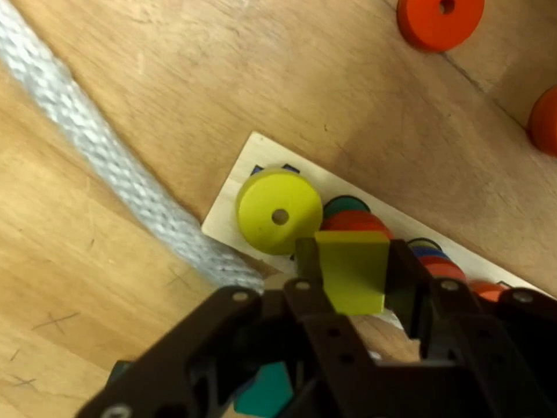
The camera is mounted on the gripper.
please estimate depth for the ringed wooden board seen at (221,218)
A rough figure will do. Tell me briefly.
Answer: 0.20 meters or so.
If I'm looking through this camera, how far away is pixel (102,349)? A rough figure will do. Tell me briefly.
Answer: 0.22 meters from the camera.
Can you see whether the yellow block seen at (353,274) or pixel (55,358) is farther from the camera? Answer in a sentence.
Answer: That would be pixel (55,358).
